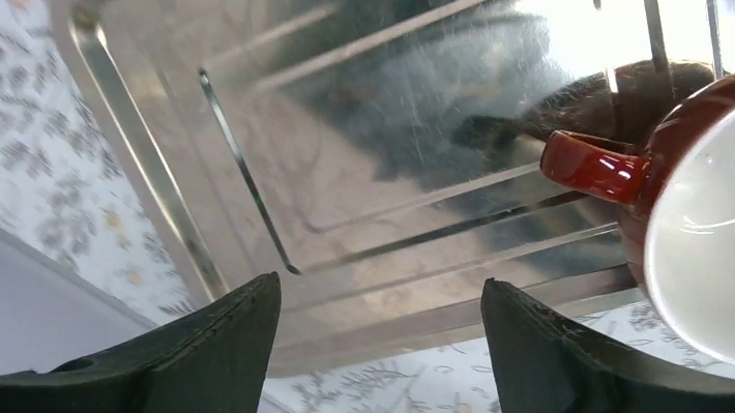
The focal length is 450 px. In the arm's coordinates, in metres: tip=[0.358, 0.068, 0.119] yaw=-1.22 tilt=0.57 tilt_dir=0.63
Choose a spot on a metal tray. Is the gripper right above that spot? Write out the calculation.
Metal tray: at (329, 115)
Where the gripper would land: (417, 209)
Offset right in the picture ≈ -0.048 m
Offset up in the picture ≈ 0.050 m
Picture right, in the arm's axes = (cos(yaw), sin(yaw)) = (cos(-1.22), sin(-1.22)) = (0.344, -0.939)
Picture up, in the arm's axes = (-sin(yaw), cos(yaw)) = (0.939, 0.344)
Move = offset right × picture right + offset up × picture up = -0.048 × (0.344, -0.939) + 0.050 × (0.939, 0.344) = (0.030, 0.062) m
Goal = tip + move = (0.358, 0.068) + (0.030, 0.062) = (0.388, 0.130) m
Length of the move = √(0.030² + 0.062²) = 0.069 m
Lined up (within 0.02 m)? 0.069 ≥ 0.02, so no
